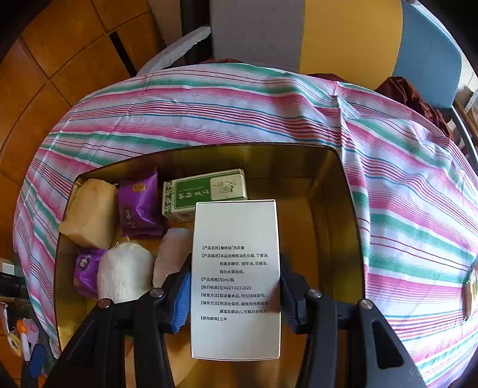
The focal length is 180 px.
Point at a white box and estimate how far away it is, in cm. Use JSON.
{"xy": [236, 238], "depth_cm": 10.1}
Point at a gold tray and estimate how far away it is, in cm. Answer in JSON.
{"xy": [298, 161], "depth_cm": 14.0}
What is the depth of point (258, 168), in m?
0.155
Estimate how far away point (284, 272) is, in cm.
9.2
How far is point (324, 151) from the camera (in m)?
0.121
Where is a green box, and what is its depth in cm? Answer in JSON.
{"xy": [206, 191], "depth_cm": 14.3}
